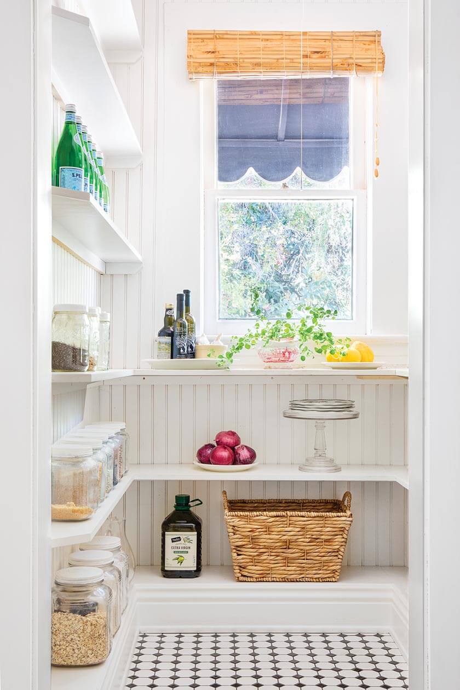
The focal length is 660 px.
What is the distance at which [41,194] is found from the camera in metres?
1.20

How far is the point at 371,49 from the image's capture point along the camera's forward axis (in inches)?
107

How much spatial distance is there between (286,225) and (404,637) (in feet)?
5.43

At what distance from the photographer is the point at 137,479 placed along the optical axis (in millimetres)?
2578

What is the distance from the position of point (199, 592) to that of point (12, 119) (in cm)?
182

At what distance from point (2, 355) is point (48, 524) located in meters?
0.33

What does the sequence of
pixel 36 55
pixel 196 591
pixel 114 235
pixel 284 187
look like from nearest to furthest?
pixel 36 55 < pixel 114 235 < pixel 196 591 < pixel 284 187

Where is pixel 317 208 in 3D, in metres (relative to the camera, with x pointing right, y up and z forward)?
(0.38, 0.59, 2.86)

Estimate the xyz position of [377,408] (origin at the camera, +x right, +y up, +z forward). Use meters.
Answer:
(0.60, -0.26, 2.72)

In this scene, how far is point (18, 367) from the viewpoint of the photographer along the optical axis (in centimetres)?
115

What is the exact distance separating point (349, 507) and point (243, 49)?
189 cm

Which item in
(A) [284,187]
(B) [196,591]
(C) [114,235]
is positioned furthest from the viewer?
(A) [284,187]

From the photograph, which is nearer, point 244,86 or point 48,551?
point 48,551

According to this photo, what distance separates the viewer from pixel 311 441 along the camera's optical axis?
2.71 metres

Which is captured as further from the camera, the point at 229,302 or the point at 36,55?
the point at 229,302

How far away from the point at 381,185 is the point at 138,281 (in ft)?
3.57

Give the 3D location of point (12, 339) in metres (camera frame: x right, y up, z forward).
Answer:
(-0.38, 0.01, 1.15)

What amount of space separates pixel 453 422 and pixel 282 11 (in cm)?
220

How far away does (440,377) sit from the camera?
3.90 feet

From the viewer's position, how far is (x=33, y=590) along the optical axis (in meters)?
1.16

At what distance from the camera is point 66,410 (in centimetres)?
213

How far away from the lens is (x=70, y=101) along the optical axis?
210cm

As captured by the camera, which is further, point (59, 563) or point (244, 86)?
point (244, 86)
